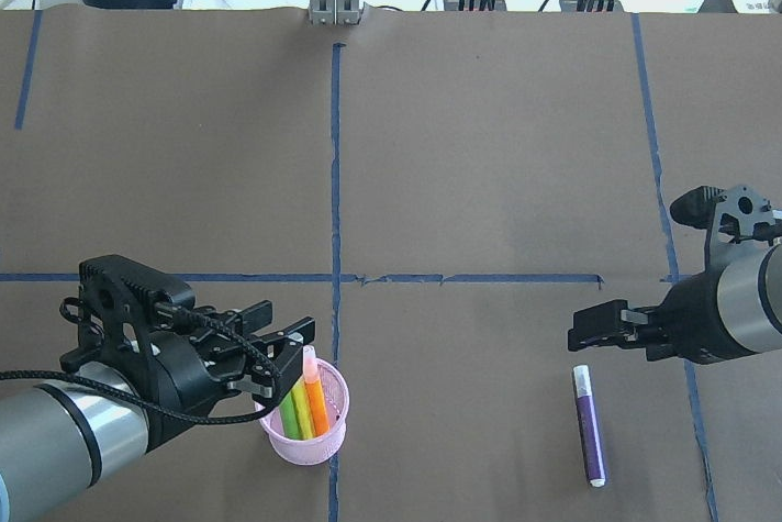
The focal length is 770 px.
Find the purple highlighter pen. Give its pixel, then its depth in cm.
(587, 413), 83.3 cm
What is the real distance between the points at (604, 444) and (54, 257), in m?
0.660
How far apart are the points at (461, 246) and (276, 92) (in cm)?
31.8
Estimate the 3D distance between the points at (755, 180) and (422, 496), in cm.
58.3
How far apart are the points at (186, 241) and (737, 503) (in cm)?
67.9
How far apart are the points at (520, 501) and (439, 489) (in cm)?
8.5
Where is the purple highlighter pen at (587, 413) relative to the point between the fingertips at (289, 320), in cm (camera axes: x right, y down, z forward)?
30.8, 9.0, 17.3
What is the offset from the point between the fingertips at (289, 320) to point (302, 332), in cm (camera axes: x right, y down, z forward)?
1.3, 1.2, -3.1
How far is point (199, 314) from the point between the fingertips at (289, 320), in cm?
7.7
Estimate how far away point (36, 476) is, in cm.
44.7
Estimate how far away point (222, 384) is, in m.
0.555
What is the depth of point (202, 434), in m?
0.829
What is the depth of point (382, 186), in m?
0.943
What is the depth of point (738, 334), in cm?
57.0
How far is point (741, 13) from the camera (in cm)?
105.0
